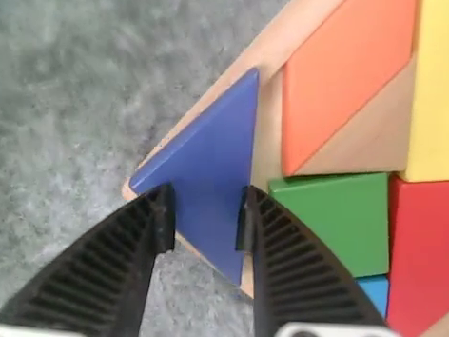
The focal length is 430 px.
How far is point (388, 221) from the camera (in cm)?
14.1
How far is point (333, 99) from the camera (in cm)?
12.6
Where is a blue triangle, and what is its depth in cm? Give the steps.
Location: (210, 161)
Opposite edges: (143, 166), (250, 177)
Apparent size = √((250 - 143)² + (177 - 166)²) = 108 px
Physical size ≈ 3.3 cm
Depth = focal length · physical size / apparent size = 430 · 3.3 / 108 = 13.1 cm
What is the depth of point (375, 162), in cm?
13.1
